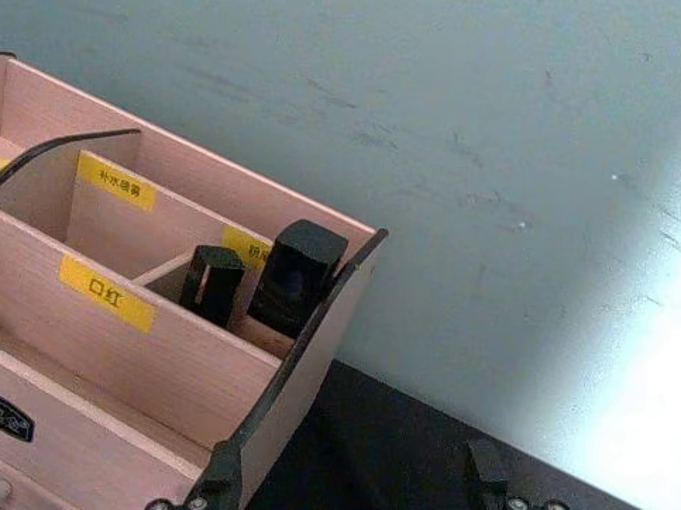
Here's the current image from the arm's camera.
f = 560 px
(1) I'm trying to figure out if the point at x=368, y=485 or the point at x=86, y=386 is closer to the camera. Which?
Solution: point at x=86, y=386
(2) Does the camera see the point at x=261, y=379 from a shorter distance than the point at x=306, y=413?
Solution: yes
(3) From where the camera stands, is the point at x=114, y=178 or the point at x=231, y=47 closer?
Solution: point at x=114, y=178
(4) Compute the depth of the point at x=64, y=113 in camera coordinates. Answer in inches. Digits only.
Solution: 14.0
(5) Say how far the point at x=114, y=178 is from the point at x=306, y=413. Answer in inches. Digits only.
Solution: 7.4
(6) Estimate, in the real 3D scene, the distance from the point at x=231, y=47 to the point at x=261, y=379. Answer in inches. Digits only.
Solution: 10.5
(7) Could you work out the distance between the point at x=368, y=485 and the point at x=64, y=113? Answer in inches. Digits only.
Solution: 11.9
